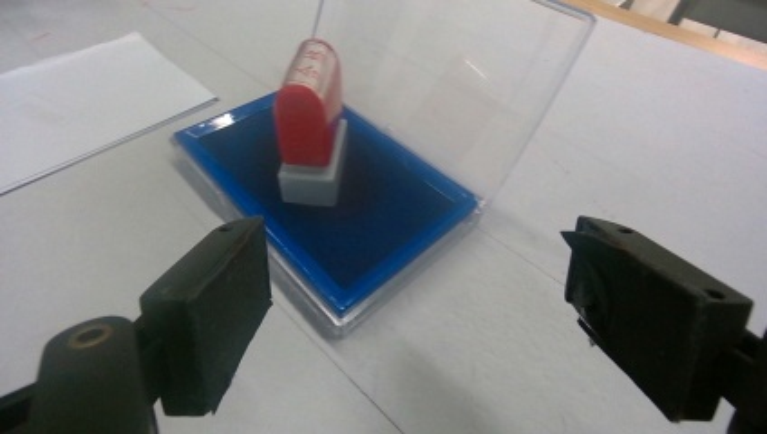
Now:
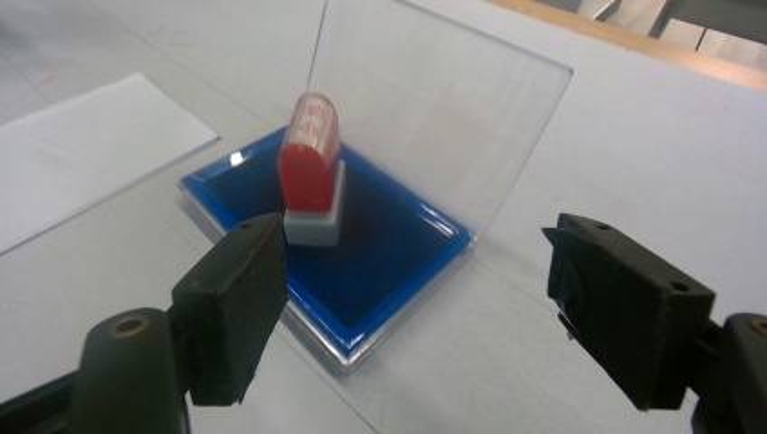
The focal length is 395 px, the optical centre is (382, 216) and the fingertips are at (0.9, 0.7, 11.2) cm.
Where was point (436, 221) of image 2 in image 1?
[440, 186]
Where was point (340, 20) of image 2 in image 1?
out of view
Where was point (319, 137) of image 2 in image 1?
[320, 82]
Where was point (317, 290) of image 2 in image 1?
[312, 249]
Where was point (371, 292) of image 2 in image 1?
[369, 253]
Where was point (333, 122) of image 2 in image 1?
[336, 71]
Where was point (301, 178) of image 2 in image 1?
[299, 126]
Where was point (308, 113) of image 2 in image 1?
[309, 57]
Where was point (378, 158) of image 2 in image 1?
[382, 122]
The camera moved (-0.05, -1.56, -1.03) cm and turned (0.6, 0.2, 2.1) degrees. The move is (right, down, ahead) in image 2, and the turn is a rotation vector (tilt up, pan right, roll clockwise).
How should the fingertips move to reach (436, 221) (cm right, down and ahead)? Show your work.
Same point in image 1: (440, 186)
Lens distortion: small
Corrected for the turn = (440, 186) rotated by (-0.6, -0.2, -2.1) degrees = (437, 188)
Shift in y = 188 - 221 = -33 px
Pixels from centre = 188 - 216 = -28 px
Depth = (focal length * move down - pixels from centre * move ahead) / shift = (395 * (-1.56) - (-28) * (-1.03)) / (-33) = (-616.2 - 28.84) / (-33) = -645.04 / (-33) = 19.5 cm
Right of the camera = (x - centre x) * depth / focal length = (436 - 382) * 19.5 / 395 = 2.7 cm
Down from the camera = (y - centre y) * depth / focal length = (221 - 216) * 19.5 / 395 = 0.2 cm
From the fingertips = (right, down, depth) - fingertips = (2.7, 0.2, 19.5) - (0.9, 0.7, 11.2) = (1.8, -0.5, 8.3) cm
Would closing now pinch that exact spot? no
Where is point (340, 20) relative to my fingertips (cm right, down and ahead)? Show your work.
Same point in image 1: out of view, so can't triangulate
Estimated depth ~ 21.8 cm
Right of the camera = (x - centre x) * depth / focal length = (340 - 382) * 21.8 / 395 = -2.3 cm
Down from the camera = (y - centre y) * depth / focal length = (20 - 216) * 21.8 / 395 = -10.8 cm
From the fingertips = (right, down, depth) - fingertips = (-2.3, -10.8, 21.8) - (0.9, 0.7, 11.2) = (-3.2, -11.5, 10.6) cm
Would closing now pinch that exact spot? no
